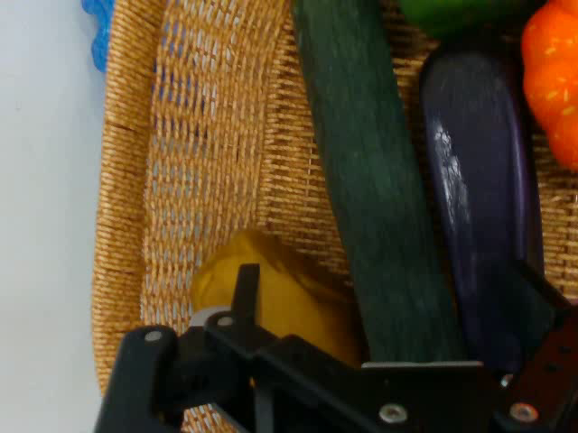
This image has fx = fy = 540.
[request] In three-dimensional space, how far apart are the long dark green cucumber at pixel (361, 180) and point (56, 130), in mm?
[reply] 273
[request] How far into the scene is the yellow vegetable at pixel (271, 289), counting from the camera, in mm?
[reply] 234
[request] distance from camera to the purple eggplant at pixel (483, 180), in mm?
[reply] 198
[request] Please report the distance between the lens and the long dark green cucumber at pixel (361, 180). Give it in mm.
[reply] 218
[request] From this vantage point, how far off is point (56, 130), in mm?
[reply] 400
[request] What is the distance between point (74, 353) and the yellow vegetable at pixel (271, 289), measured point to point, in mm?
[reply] 214
